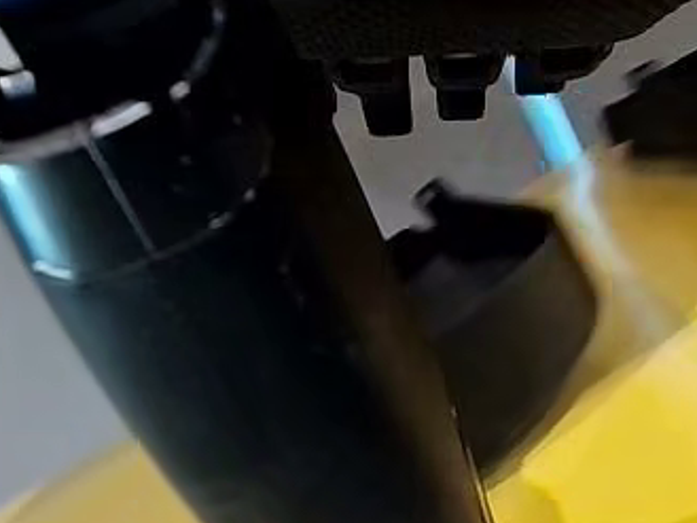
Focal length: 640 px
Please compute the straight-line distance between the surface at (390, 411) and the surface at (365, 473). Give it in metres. About 0.008 metres.
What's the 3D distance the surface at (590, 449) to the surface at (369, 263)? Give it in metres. It's about 0.103 metres.
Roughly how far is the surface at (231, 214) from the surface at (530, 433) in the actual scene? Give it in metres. It's about 0.128 metres.
